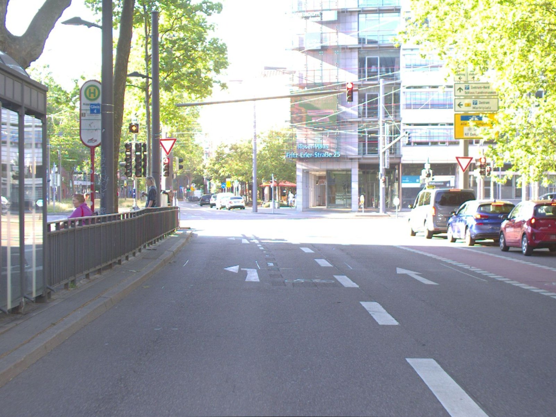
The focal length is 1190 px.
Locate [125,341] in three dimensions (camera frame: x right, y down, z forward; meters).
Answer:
(-1.58, 1.36, 12.31)

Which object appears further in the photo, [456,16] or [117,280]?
[456,16]

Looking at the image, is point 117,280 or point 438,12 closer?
point 117,280

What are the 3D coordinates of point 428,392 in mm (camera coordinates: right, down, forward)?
(1197, 1448, 9454)

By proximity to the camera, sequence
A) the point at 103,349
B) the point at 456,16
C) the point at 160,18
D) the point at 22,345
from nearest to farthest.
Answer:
the point at 22,345, the point at 103,349, the point at 160,18, the point at 456,16

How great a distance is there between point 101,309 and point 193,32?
86.5ft

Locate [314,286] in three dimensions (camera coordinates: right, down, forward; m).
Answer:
(0.62, 1.33, 20.31)

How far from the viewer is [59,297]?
49.2 feet

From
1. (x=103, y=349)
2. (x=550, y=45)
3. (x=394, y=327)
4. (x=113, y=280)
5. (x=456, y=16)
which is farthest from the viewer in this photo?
(x=456, y=16)

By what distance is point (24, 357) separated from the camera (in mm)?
10254

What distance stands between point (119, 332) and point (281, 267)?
12.7 m

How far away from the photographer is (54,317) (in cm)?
1337

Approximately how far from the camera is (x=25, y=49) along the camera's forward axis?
16.5 meters

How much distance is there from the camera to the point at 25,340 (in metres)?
11.4

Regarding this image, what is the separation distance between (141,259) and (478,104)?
32.4 metres

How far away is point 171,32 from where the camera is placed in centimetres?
4120

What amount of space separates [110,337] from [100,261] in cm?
610

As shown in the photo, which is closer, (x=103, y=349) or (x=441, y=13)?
(x=103, y=349)

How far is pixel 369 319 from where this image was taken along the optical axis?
14855 millimetres

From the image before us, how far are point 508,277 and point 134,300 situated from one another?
928cm

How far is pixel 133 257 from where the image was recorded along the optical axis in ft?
75.0

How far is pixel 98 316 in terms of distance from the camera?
13.8 m

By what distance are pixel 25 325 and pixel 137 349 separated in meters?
1.39
